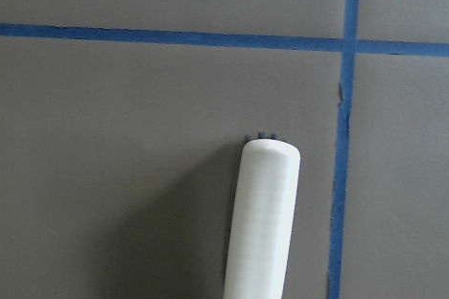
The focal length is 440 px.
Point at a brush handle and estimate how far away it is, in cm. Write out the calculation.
Location: (265, 201)
Edges: (228, 260), (285, 268)
Size in pixels = sqrt((285 - 228)^2 + (268 - 260)^2) = 58 px
True size ≈ 3.9 cm
Distance from the camera = focal length * true size / size in pixels = 440 * 3.9 / 58 = 29.6 cm
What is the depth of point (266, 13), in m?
0.344
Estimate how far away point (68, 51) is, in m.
0.354
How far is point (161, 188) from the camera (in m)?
0.355
